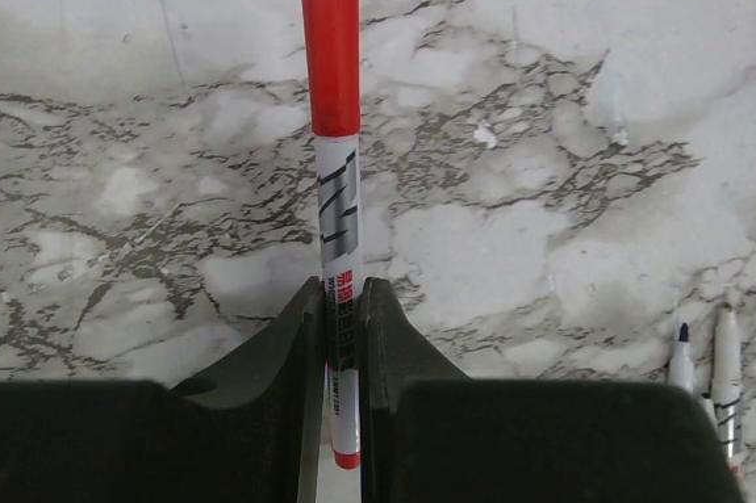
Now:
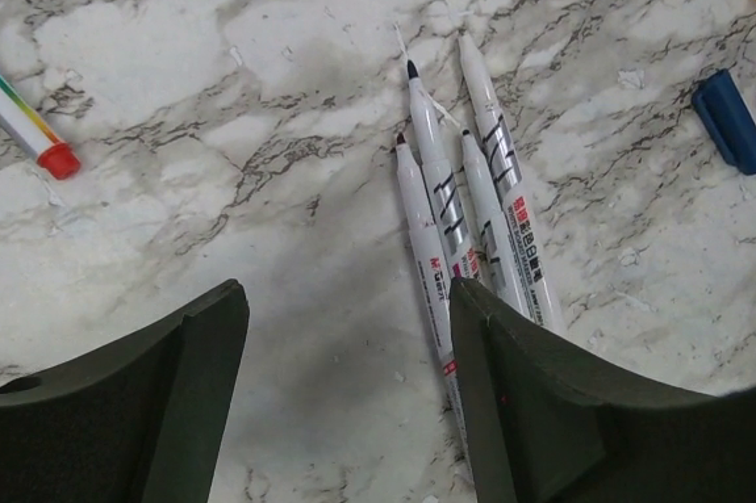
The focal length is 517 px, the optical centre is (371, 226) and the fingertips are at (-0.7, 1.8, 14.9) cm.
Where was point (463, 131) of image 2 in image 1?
[703, 393]
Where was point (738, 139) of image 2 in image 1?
out of view
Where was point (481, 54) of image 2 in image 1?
[739, 331]
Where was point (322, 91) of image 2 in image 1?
[607, 329]
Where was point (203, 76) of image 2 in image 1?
[520, 295]
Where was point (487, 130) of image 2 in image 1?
[725, 400]
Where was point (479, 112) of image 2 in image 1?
[721, 380]
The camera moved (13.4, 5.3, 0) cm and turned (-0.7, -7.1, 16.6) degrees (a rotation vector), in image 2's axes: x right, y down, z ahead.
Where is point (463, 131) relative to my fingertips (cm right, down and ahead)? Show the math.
Match in image 1: (703, 393)
Lens distortion: small
With the camera's turn undone = (703, 393) rotated by (0.7, 7.1, -16.6) degrees = (838, 281)
Shift in x = 838 - 463 = 375 px
Pixels from centre = 838 - 371 = 467 px
Depth = (focal length * move right - pixels from centre * move ahead) / shift = (517 * 13.4 - 467 * 0) / 375 = (6927.8 - 0) / 375 = 6927.8 / 375 = 18.5 cm
Right of the camera = (x - centre x) * depth / focal length = (463 - 371) * 18.5 / 517 = 3.3 cm
Down from the camera = (y - centre y) * depth / focal length = (131 - 226) * 18.5 / 517 = -3.4 cm
From the fingertips = (right, down, depth) - fingertips = (3.3, -3.4, 18.5) - (-0.7, 1.8, 14.9) = (4.0, -5.2, 3.6) cm
Between the fingers? no
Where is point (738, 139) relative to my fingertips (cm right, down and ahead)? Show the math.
Match in image 1: out of view, so can't triangulate
Depth ~ 19.4 cm
Right of the camera ~ 14.0 cm
Down from the camera ~ -3.3 cm
From the fingertips = (right, down, depth) - fingertips = (14.0, -3.3, 19.4) - (-0.7, 1.8, 14.9) = (14.7, -5.1, 4.5) cm
Between the fingers? no
